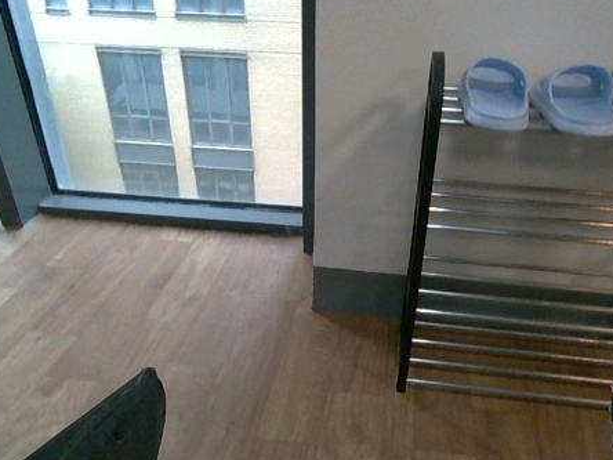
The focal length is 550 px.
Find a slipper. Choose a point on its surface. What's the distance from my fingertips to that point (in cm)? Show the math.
Where the fingertips would meet: pixel (381, 389), depth ≈ 10.2 cm
Slipper: pixel (492, 84), depth ≈ 80.6 cm
Forward = object depth − fingertip depth = 80.6 − 10.2 = 70.4 cm
Right of the fingertips ≈ 22.4 cm
Down from the fingertips ≈ -29.7 cm
Distance = √(forward² + right² + down²) = √(70.4² + 22.4² + (-29.7)²) = 79.6 cm
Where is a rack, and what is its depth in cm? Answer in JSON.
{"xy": [477, 347], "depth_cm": 105.0}
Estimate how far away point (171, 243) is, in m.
1.461
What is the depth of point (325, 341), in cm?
112.6
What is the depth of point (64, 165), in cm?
159.1
